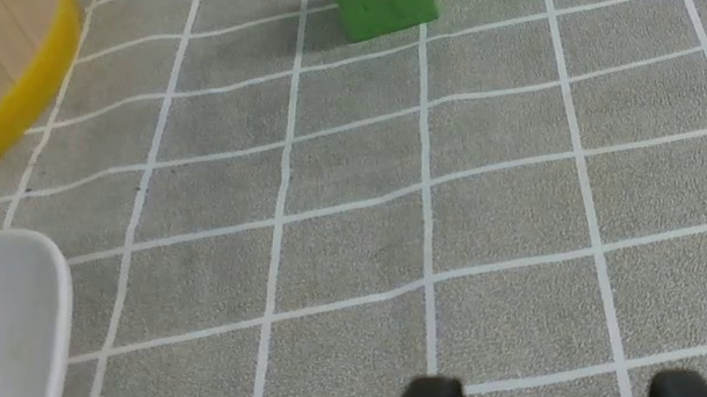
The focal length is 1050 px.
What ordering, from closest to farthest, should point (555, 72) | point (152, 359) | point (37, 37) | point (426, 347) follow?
point (426, 347) < point (152, 359) < point (555, 72) < point (37, 37)

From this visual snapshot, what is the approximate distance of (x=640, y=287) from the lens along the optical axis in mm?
276

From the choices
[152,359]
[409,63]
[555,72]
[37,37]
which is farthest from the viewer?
[37,37]

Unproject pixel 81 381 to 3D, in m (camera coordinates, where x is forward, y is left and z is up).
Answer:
(0.318, 0.077, -0.052)

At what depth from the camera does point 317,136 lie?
0.370m

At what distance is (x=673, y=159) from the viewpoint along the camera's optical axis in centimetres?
30.7

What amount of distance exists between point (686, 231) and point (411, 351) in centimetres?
8.3

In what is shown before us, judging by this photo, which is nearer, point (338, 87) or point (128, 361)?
point (128, 361)

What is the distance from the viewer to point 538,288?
0.288 meters

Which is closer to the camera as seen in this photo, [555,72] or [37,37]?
[555,72]

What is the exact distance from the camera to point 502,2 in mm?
397

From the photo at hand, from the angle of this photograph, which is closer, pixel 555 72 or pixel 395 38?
pixel 555 72

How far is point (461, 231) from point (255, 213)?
0.073 metres

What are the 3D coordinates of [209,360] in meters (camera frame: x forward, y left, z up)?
(0.308, 0.040, -0.046)

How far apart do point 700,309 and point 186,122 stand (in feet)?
0.690

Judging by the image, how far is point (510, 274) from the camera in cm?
29.5

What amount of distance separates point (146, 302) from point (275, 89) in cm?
10.2

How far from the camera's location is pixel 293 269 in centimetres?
32.5

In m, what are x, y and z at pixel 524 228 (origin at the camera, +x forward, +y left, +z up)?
(0.306, -0.050, -0.009)

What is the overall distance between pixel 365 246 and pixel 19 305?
10.0cm

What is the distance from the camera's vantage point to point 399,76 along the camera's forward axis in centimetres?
38.2

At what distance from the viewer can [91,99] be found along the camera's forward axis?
1.414 feet

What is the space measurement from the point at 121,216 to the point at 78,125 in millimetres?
67
